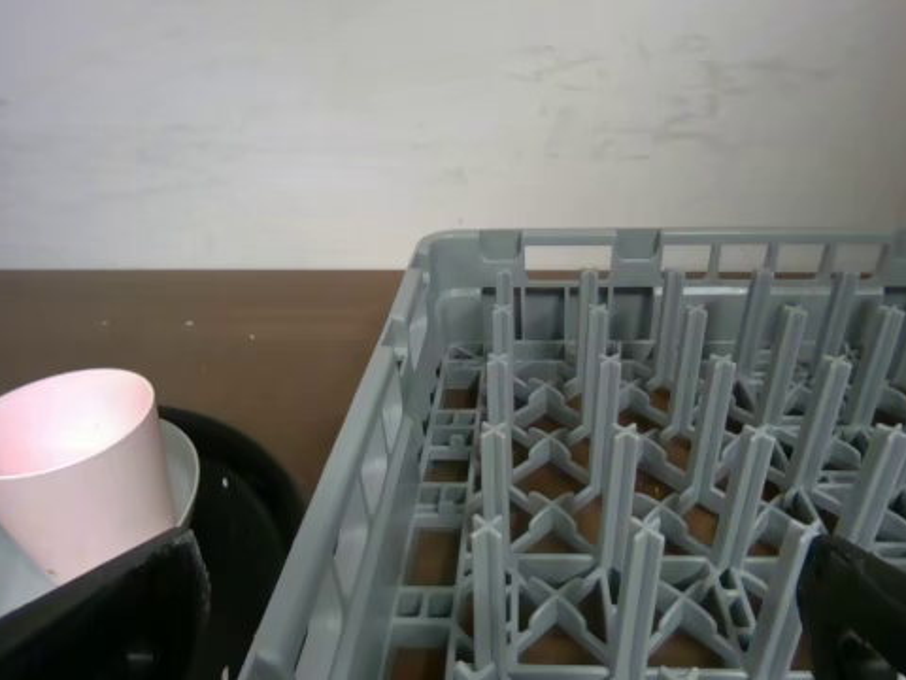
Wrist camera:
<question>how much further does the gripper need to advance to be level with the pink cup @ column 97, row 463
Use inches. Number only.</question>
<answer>5.1</answer>
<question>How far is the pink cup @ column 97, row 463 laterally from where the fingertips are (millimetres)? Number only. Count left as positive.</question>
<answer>161</answer>
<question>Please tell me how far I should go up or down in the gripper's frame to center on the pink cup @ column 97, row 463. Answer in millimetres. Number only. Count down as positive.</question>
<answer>77</answer>
